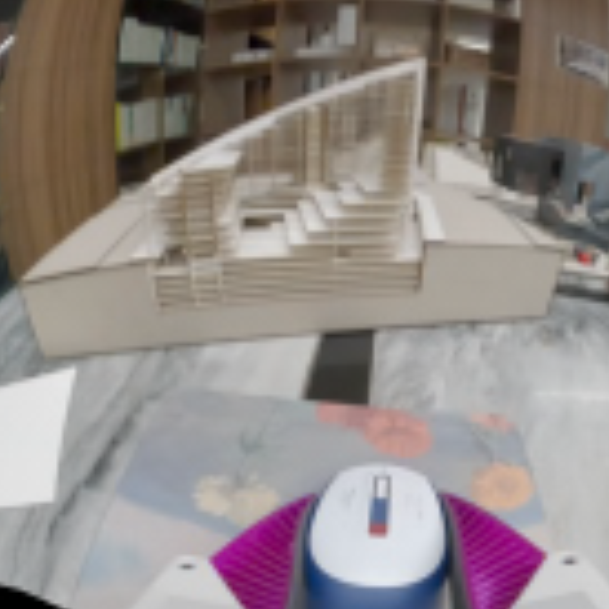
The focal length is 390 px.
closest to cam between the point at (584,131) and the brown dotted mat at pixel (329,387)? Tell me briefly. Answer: I can't see the brown dotted mat here.
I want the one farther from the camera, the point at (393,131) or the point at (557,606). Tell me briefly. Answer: My answer is the point at (393,131).
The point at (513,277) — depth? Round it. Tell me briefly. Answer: Roughly 14 inches from the viewpoint.
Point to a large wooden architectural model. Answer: (300,211)
